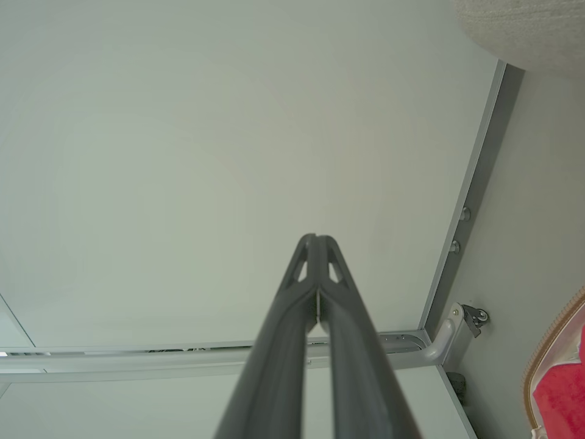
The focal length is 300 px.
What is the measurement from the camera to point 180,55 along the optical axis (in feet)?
1.74

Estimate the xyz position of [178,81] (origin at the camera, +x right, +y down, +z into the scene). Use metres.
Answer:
(-0.208, -0.252, 0.549)

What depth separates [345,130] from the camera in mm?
609

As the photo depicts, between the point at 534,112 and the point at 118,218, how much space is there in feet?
2.92

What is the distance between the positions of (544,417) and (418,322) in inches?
22.00

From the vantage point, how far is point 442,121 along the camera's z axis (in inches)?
23.67

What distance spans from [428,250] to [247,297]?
0.50 metres

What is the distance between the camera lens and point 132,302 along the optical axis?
0.79 metres

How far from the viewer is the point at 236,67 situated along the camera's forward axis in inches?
21.53

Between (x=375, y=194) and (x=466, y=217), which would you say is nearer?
(x=375, y=194)

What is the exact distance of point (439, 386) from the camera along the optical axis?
2.429 ft

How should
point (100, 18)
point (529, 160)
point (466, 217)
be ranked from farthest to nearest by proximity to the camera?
point (466, 217)
point (529, 160)
point (100, 18)

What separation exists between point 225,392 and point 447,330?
581mm

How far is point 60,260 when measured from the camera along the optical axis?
709 millimetres

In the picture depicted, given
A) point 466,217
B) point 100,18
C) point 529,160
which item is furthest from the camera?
point 466,217

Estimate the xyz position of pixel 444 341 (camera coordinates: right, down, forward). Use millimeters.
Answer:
(392, 314, 747)

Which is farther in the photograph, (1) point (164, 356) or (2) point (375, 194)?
(1) point (164, 356)

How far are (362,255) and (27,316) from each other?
0.89 metres

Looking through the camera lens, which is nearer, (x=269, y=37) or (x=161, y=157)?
(x=269, y=37)

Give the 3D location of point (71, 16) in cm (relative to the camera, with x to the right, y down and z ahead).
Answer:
(-36.3, -33.3, 48.5)

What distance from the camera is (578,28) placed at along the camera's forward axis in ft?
0.53

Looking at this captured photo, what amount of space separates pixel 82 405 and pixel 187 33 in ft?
2.77

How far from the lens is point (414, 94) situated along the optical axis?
575mm
